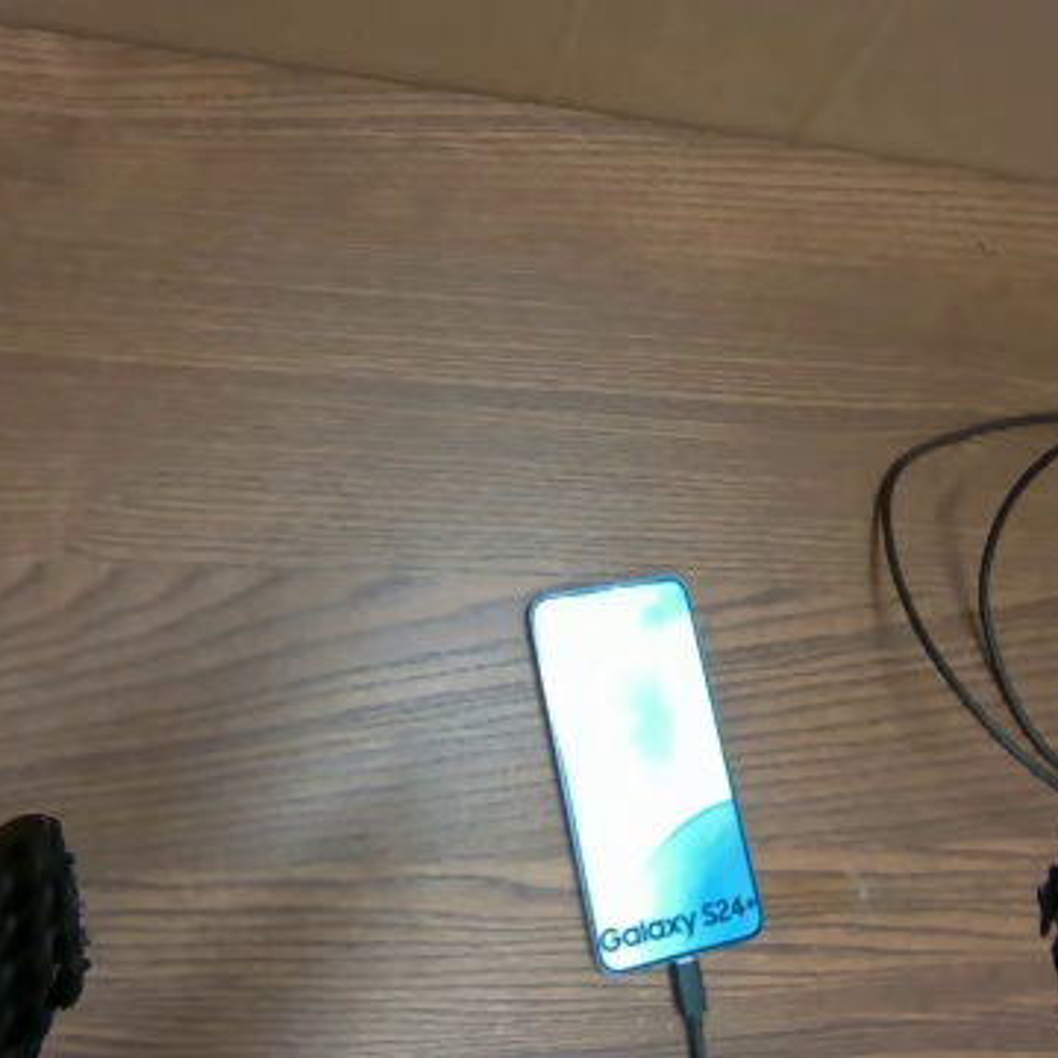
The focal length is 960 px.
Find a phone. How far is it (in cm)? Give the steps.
Pixel: (656, 818)
Edges: (608, 585), (683, 956)
Span in pixels = sqrt((683 - 608)**2 + (956 - 585)**2) = 379 px
True span ~ 15.7 cm
Distance from the camera = focal length * true span / span in pixels = 960 * 15.7 / 379 = 39.8 cm
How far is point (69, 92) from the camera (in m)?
0.44
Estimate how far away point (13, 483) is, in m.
0.39
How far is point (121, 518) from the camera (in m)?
0.39
